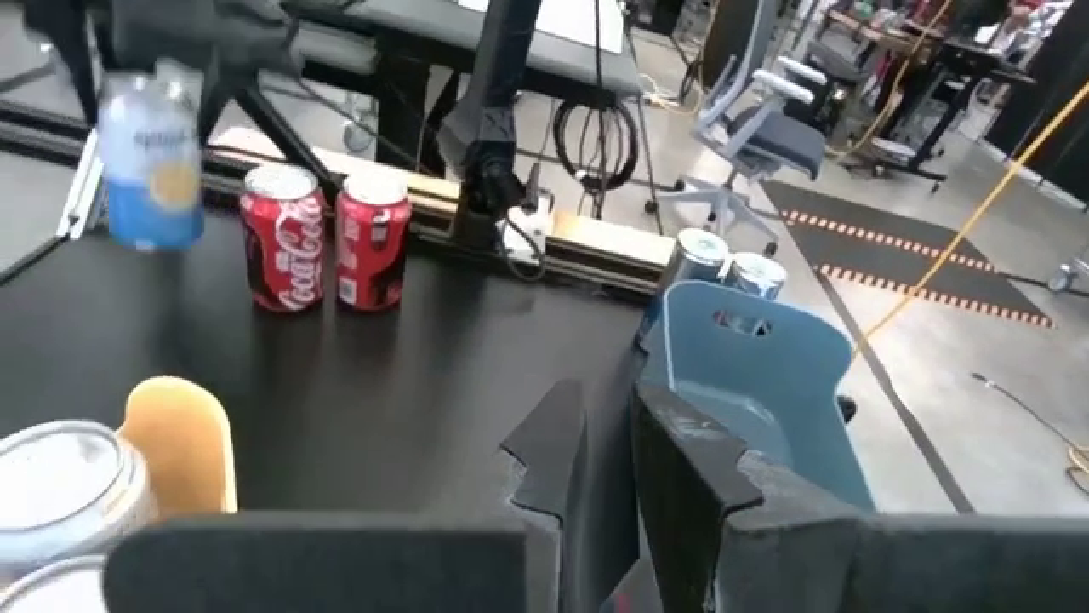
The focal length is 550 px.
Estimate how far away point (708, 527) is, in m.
0.064
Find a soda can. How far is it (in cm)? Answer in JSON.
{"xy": [701, 252], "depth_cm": 52.8}
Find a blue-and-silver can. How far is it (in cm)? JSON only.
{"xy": [148, 143], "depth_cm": 39.6}
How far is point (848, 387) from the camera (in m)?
2.096
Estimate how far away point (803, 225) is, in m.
3.179
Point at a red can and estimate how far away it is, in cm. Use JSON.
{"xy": [281, 203], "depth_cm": 44.1}
